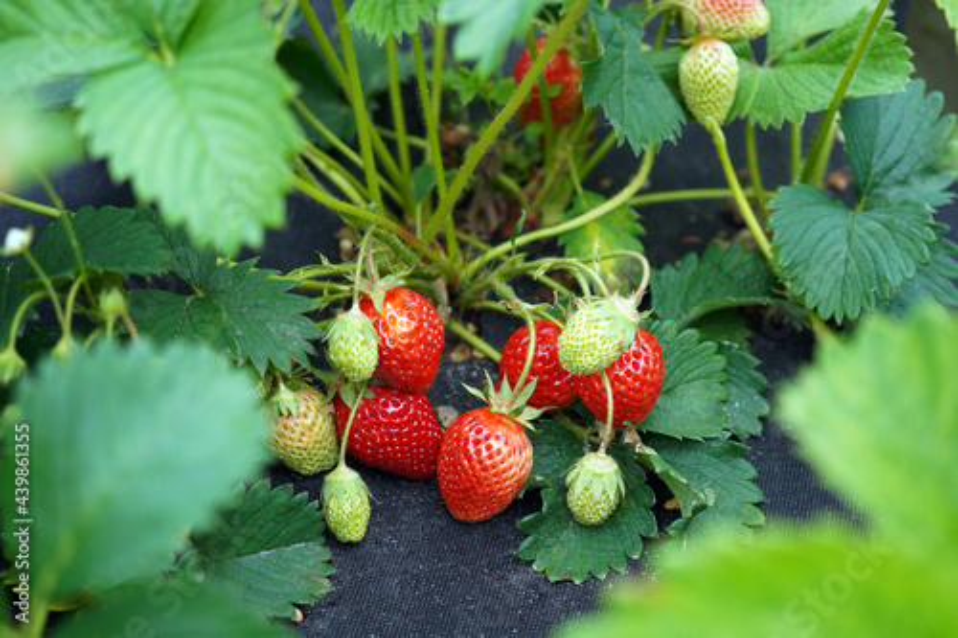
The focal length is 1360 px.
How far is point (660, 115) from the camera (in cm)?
51.2
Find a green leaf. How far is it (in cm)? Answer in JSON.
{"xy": [234, 317], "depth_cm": 46.0}
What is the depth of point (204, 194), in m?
0.349
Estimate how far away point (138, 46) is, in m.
0.371
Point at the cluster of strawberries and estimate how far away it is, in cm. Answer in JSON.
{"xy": [478, 437], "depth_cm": 45.7}
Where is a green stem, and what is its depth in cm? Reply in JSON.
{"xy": [570, 223], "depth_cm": 54.1}
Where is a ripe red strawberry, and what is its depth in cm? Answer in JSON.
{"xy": [483, 464], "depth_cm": 45.3}
